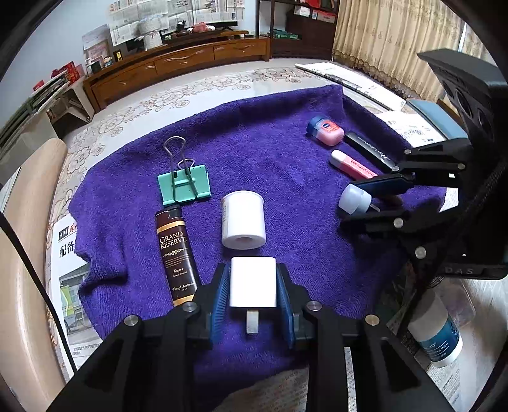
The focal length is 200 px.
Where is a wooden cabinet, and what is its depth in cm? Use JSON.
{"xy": [177, 67], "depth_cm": 127.4}
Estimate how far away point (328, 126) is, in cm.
18.5
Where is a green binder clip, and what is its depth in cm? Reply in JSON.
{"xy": [184, 185], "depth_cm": 15.1}
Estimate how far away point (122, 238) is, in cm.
13.8
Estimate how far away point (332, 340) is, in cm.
5.6
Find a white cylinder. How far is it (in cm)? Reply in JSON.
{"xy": [243, 220], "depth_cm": 11.9}
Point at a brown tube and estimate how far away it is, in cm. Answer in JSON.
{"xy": [176, 254], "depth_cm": 12.5}
